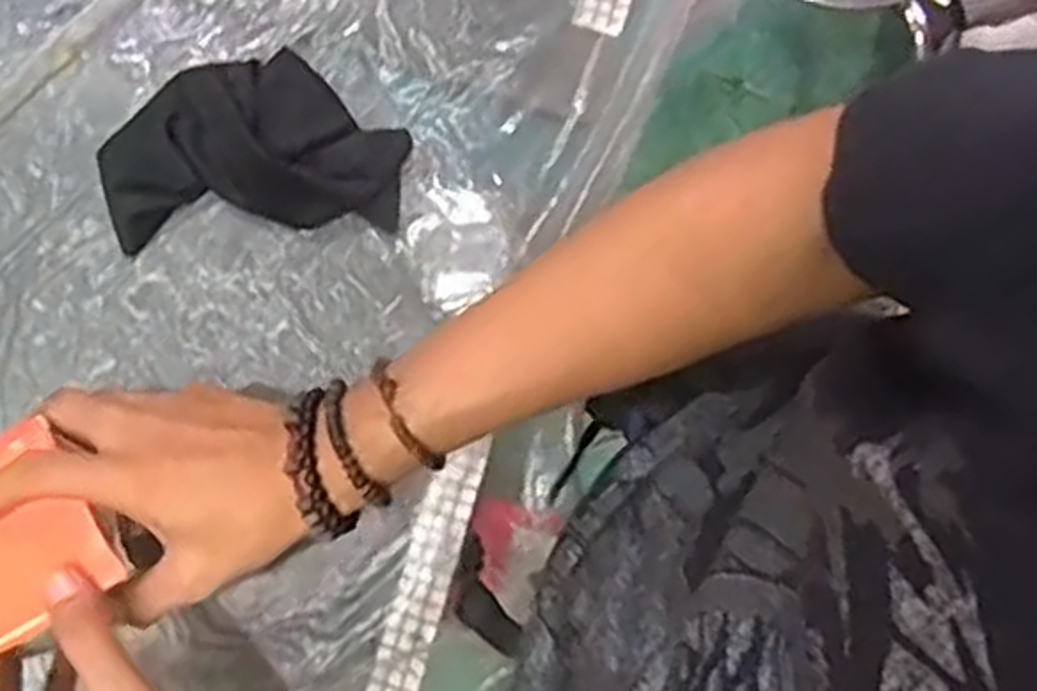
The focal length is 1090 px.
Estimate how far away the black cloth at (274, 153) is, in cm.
66.0
